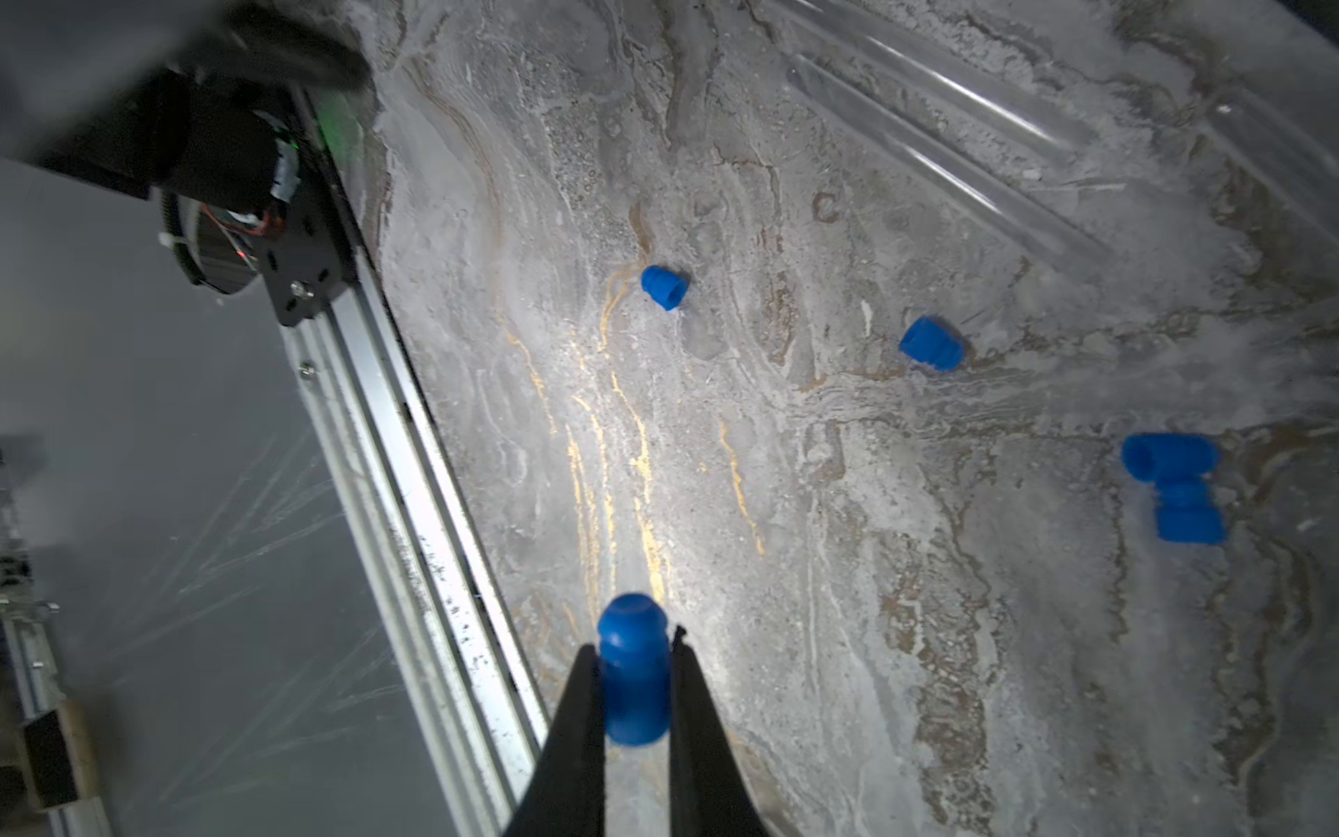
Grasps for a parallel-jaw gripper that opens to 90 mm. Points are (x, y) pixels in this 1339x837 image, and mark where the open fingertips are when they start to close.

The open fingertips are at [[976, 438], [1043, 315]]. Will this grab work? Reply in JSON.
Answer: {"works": false, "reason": "misses"}

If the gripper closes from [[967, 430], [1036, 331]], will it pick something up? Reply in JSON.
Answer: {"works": false, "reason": "misses"}

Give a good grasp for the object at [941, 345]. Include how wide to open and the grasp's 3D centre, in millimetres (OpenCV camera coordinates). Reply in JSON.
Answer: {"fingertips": [[906, 389], [952, 304]], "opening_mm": 37, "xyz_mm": [119, -25, 199]}

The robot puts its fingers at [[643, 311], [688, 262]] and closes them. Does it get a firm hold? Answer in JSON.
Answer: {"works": true}

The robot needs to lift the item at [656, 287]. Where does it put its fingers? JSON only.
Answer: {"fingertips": [[642, 319], [687, 255]]}

